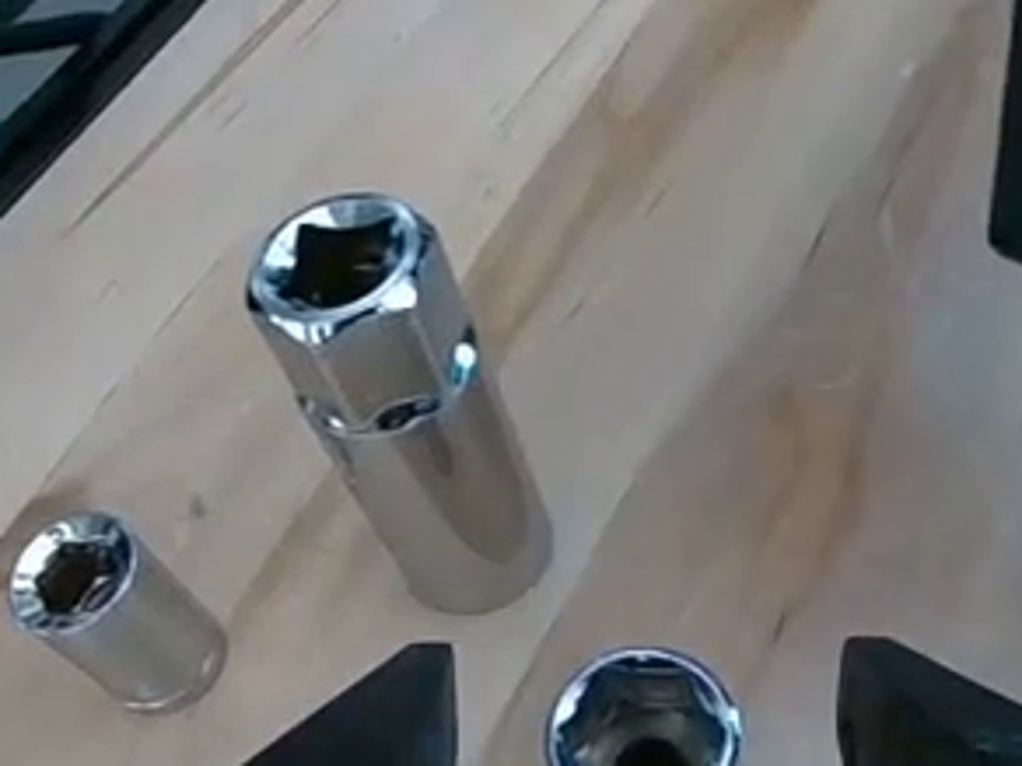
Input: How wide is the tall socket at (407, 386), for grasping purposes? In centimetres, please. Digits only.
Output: 1.9
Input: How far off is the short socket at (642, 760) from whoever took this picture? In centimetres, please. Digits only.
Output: 12.0
